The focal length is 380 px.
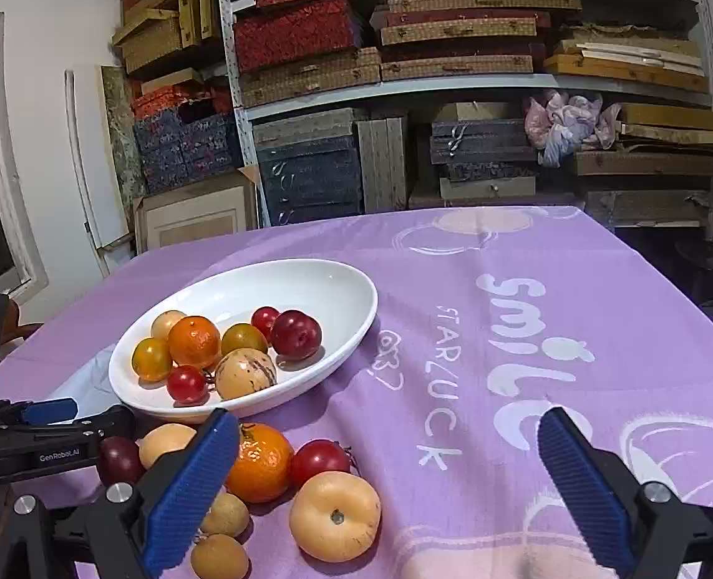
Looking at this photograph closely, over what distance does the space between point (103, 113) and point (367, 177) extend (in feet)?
4.121

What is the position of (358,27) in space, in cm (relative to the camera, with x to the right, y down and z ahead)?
(-1.3, -93.2, 113.5)

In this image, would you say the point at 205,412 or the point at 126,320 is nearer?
the point at 205,412

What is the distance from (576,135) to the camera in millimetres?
1046

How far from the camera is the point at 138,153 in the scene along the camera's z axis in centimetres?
156.7

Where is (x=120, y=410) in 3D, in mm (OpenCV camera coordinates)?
(-191, 93, 253)

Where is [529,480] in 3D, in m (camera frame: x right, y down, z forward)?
(0.092, 0.103, 0.173)

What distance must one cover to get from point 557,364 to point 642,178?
1.277 metres

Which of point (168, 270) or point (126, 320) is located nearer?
point (126, 320)

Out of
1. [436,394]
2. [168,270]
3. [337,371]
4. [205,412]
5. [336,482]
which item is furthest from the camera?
[168,270]

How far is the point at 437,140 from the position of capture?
1.269 m

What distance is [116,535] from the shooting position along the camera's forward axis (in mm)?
53

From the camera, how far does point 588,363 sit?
0.250 metres

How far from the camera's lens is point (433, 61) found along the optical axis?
3.717ft

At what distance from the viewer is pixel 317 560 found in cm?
15.5

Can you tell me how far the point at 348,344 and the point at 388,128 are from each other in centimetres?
122.9

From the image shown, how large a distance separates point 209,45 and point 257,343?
5.568ft

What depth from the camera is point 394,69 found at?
3.843ft

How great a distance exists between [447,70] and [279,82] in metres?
0.605

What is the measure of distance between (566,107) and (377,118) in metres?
0.696

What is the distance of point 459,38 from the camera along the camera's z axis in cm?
109.9

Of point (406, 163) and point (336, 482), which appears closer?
point (336, 482)

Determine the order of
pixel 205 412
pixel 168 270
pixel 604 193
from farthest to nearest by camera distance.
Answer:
pixel 604 193
pixel 168 270
pixel 205 412
